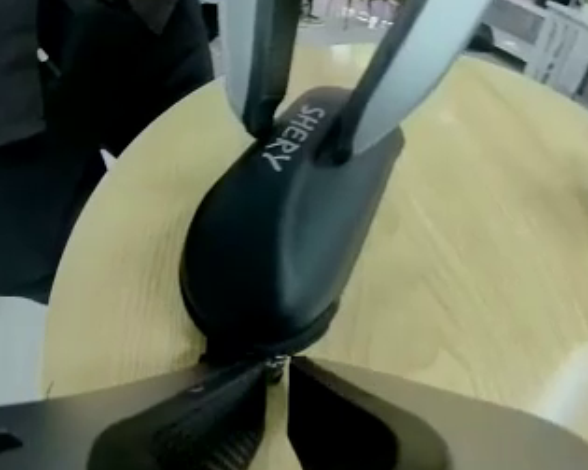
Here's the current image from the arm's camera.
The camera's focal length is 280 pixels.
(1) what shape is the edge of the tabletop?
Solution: it's curved, like a round table.
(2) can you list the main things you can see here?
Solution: a black case, a wooden table, gripper fingers, someone in dark clothes
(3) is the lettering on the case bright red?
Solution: no, the lettering is white or pale silver.
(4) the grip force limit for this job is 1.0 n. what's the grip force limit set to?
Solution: 1.0 n
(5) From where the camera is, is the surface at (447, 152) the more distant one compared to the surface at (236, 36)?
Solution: Yes.
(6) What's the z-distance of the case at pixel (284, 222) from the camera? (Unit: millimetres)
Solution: 98
